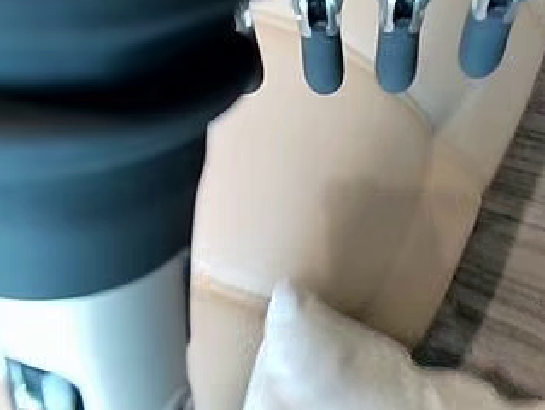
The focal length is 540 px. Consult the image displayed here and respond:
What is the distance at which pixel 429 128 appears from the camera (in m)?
0.441

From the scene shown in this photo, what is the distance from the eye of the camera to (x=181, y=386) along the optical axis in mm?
83

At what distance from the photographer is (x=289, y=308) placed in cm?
35.9

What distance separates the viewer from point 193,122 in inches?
2.37

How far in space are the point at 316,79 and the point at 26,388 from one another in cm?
15.9

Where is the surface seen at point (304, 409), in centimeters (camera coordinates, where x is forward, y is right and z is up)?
(33.8, 2.1, -12.7)

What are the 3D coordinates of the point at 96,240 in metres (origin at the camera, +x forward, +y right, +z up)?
(0.062, -0.020, -0.004)

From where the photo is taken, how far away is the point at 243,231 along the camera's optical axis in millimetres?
424

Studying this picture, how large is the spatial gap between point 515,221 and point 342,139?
364 millimetres

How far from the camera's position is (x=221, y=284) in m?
0.421

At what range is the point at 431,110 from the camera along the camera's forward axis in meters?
0.441

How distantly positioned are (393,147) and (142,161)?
38.4 centimetres

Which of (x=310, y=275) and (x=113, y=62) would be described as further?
(x=310, y=275)

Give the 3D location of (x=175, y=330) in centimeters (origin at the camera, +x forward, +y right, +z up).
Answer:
(7.7, -1.4, -1.8)

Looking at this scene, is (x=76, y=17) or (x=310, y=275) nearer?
(x=76, y=17)

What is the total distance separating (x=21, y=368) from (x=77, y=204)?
27mm

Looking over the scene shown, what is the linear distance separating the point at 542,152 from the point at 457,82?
0.968 feet

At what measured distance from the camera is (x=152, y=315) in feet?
0.234

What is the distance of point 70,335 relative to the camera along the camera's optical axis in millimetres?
68

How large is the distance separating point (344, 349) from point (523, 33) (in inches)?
14.51
